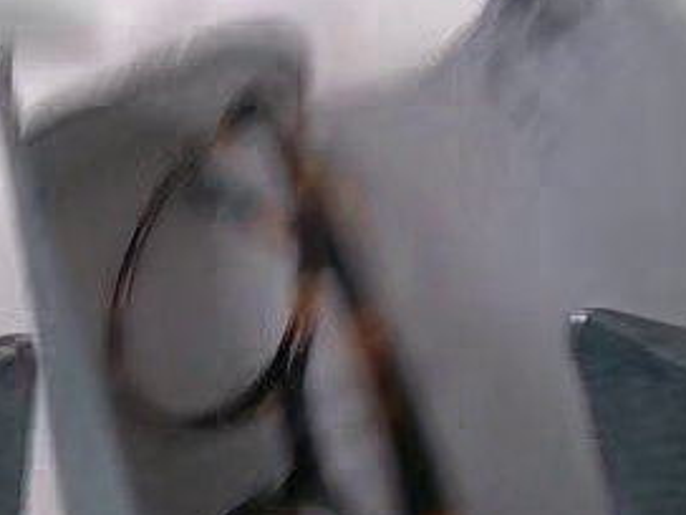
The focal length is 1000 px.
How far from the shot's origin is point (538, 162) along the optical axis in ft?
0.589

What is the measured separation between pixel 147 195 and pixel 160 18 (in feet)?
0.152

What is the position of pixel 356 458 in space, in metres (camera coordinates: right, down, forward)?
(0.002, 0.032, 0.158)

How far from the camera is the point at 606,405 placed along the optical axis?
10.0cm

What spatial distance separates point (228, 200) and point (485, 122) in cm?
4.9

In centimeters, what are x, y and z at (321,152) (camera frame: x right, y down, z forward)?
(-0.4, -1.9, 18.8)

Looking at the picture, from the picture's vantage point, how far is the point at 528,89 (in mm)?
188

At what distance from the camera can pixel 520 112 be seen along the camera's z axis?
0.609 ft

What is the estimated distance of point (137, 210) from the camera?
0.602 feet

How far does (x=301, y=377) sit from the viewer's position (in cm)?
16.7

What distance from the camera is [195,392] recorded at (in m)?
0.167

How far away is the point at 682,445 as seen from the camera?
8.4 cm

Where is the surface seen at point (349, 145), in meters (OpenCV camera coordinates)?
(0.001, -0.021, 0.189)

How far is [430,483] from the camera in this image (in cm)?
15.4
